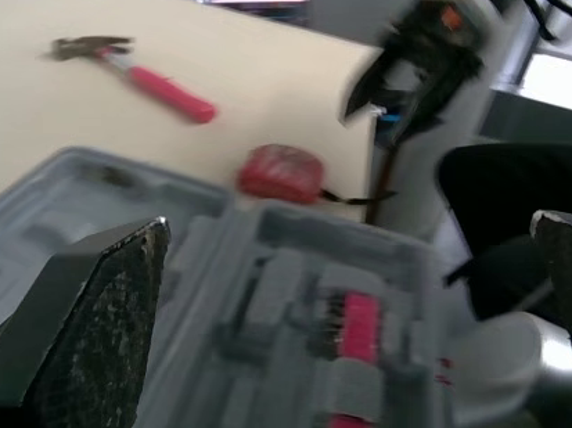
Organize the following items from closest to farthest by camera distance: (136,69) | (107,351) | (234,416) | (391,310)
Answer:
1. (107,351)
2. (234,416)
3. (391,310)
4. (136,69)

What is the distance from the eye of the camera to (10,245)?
0.272 m

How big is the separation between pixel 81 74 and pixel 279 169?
21.6 cm

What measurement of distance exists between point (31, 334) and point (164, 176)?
0.279m

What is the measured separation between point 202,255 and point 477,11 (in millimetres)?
226

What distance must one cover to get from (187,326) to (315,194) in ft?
0.500

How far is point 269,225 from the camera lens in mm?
331

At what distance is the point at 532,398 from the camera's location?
361 millimetres

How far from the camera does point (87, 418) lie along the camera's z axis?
0.224ft

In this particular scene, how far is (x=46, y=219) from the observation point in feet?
0.961

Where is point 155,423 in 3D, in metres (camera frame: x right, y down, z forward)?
(-0.049, 0.078, 0.209)

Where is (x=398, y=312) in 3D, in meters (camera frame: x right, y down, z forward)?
(0.059, 0.051, 0.287)

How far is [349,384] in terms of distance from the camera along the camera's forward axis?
0.238 meters

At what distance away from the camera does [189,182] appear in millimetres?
334

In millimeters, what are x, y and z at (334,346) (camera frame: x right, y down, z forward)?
(23, 62, 259)

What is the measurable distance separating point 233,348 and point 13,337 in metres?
0.194

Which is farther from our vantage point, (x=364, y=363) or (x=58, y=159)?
(x=58, y=159)

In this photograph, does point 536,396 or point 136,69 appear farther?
point 136,69

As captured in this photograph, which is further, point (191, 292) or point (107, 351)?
point (191, 292)

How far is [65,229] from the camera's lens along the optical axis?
0.289 m

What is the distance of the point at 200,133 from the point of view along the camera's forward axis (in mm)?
428

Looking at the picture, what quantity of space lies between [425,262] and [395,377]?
3.17 inches

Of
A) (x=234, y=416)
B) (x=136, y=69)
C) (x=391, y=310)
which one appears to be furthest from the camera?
(x=136, y=69)
